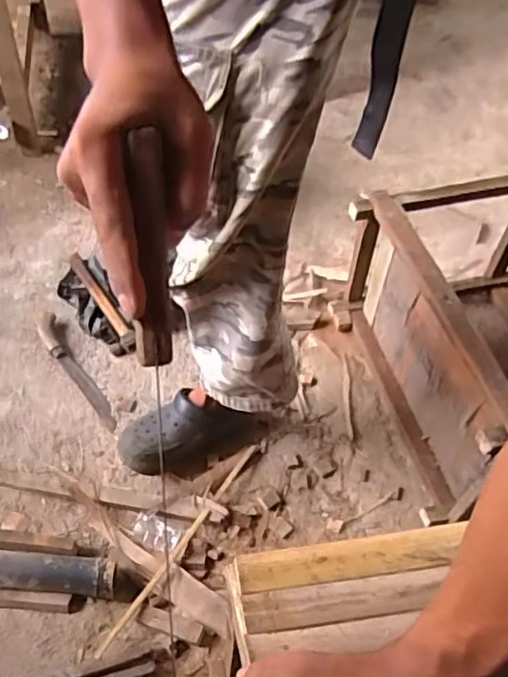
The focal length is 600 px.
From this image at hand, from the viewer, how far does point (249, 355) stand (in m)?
0.904

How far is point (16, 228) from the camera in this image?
5.164ft

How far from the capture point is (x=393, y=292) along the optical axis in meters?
1.206

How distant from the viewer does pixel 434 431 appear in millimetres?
1076

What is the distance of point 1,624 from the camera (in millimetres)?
803

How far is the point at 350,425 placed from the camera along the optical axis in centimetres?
117.1

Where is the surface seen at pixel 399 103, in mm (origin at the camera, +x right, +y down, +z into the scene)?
(367, -577, 1986)

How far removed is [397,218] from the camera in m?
1.123

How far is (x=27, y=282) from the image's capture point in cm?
143.6

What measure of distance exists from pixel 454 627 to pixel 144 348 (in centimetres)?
20.2

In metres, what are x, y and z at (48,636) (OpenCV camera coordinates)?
(-0.312, 0.458, 0.797)

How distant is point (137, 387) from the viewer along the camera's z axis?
121.2 centimetres

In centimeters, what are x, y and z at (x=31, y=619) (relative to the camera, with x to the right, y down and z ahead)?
(-34.5, 44.0, 81.4)

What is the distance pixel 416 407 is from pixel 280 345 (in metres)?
0.339

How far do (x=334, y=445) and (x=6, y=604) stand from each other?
0.657m

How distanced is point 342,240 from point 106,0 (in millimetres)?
1204
